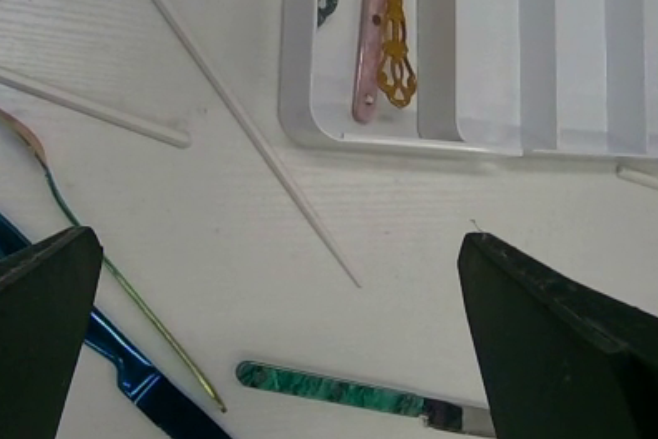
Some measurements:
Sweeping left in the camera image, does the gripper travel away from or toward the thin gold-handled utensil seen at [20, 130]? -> Toward
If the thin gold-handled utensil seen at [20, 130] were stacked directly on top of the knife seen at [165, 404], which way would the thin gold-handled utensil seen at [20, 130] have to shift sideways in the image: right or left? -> Right
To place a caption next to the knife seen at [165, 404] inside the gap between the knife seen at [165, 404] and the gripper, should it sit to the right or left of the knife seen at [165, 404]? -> Right
